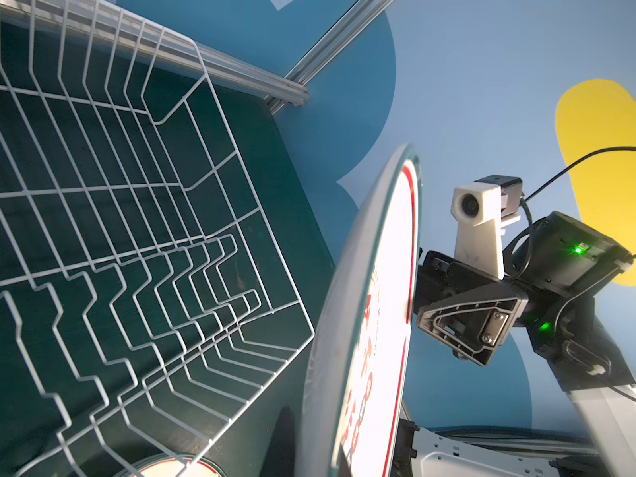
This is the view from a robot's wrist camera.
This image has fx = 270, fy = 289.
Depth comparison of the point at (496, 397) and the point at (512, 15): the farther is the point at (496, 397).
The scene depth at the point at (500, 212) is 25.3 cm.
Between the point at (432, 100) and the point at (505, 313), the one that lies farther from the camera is the point at (432, 100).
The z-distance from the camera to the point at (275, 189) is 61.6 cm.
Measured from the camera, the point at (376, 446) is 16.4 cm away.
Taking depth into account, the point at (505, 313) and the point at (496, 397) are 63.6 cm apart.
